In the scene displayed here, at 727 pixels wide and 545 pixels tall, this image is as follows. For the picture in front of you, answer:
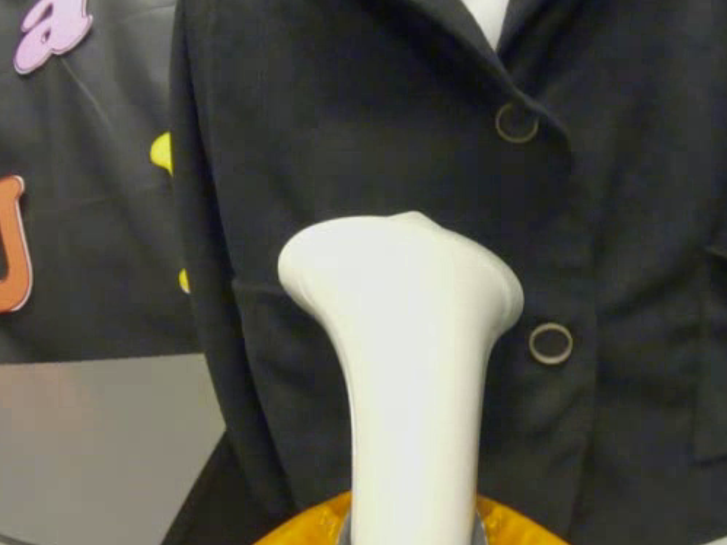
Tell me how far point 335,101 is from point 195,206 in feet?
0.351

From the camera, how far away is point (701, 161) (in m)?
0.184

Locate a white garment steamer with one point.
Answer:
(408, 362)

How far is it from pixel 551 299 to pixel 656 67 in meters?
0.151

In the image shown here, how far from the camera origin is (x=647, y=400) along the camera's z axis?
20.7 cm

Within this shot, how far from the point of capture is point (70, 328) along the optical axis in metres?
0.781

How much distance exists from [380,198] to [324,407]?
4.88 inches

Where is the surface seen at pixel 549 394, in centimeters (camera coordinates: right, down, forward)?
(8.6, 6.5, 20.0)

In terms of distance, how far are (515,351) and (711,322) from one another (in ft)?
0.370

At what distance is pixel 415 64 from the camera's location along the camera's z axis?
20.5cm

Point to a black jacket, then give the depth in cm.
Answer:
(641,216), 19.7 cm

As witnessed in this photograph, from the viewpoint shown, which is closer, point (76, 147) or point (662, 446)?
point (662, 446)

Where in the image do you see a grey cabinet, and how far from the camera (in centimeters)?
(57,464), 26.3 centimeters

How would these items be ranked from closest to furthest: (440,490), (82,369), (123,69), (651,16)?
(440,490) → (651,16) → (82,369) → (123,69)

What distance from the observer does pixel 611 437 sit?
212 mm

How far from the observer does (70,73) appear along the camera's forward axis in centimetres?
65.8

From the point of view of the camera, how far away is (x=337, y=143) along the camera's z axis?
21.8cm

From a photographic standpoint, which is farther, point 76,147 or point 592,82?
point 76,147

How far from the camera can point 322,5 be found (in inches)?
8.26

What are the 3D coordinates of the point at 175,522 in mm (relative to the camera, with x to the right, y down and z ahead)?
(-110, 153, 208)
